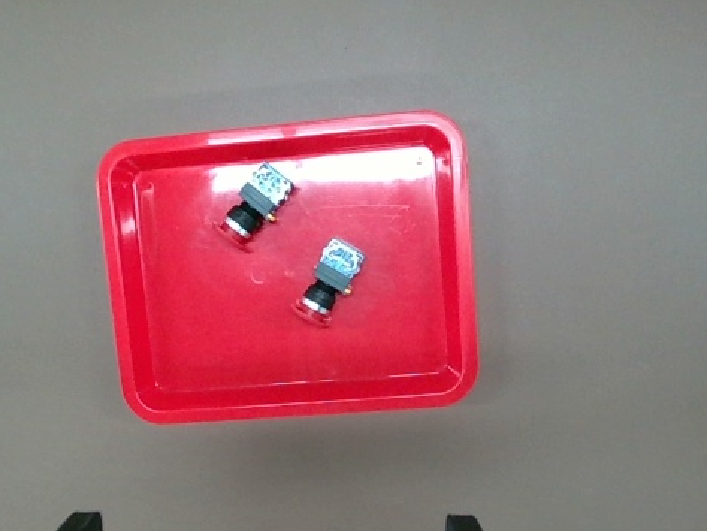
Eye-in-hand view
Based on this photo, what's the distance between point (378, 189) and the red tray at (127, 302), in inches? 10.1 in.
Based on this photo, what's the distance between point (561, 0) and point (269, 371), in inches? 16.9 in.
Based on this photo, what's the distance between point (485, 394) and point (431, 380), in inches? 2.2 in.
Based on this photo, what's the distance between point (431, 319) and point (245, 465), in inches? 9.2 in.
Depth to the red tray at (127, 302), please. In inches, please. 20.8 in.
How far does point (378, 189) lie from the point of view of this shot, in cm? 54.6 cm.
